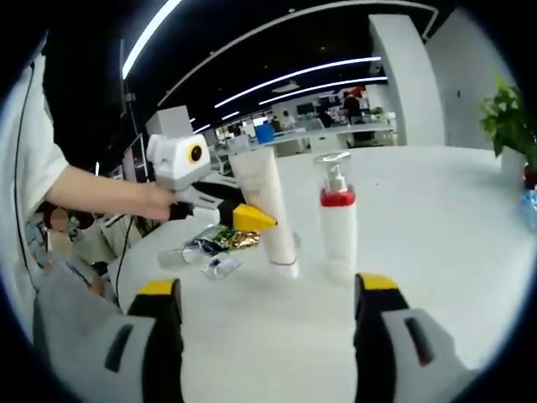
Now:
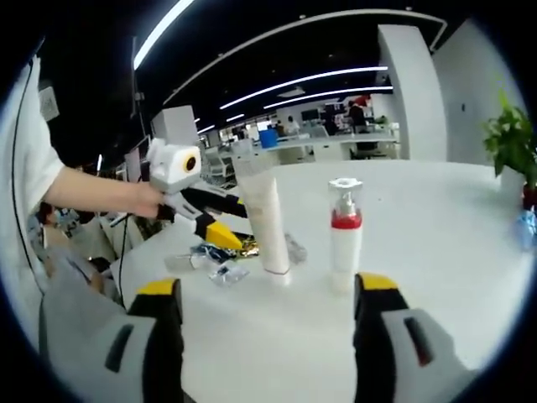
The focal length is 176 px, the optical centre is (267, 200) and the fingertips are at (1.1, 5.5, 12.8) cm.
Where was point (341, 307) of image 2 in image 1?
[339, 296]
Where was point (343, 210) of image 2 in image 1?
[332, 185]
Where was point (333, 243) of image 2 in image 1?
[324, 223]
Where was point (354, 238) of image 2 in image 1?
[347, 216]
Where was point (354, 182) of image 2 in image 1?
[343, 154]
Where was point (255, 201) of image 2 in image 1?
[252, 181]
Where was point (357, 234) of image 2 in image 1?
[351, 212]
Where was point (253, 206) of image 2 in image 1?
[250, 187]
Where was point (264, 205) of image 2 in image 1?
[262, 185]
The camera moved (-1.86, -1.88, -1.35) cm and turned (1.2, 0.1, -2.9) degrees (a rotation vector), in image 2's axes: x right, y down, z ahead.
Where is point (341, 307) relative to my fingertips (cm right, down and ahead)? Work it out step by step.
Match in image 1: (339, 296)
Lens distortion: too large to triangulate
Estimated depth ≈ 19.8 cm
Right of the camera ≈ 10.6 cm
Down from the camera ≈ 15.2 cm
Offset = (right, down, depth) − fingertips = (10.6, 15.2, 19.8) − (1.1, 5.5, 12.8) = (9.5, 9.7, 7.0) cm
Is that point where the fingertips would close? no
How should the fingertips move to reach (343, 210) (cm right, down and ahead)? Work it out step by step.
Match in image 1: (332, 185)
Lens distortion: small
Without the rotation = (332, 185) rotated by (-1.2, -0.1, 2.9) degrees = (332, 192)
Shift in y = 192 − 210 = -18 px
Pixels from centre = 192 − 200 = -8 px
Depth = (focal length × move down − pixels from centre × move ahead) / shift = (176 × (-1.88) − (-8) × (-1.35)) / (-18) = (-330.88 − 10.8) / (-18) = -341.68 / (-18) = 19.0 cm
Right of the camera ≈ 8.8 cm
Down from the camera ≈ 1.1 cm
Offset = (right, down, depth) − fingertips = (8.8, 1.1, 19.0) − (1.1, 5.5, 12.8) = (7.7, -4.4, 6.2) cm
Is that point where the fingertips would close? no
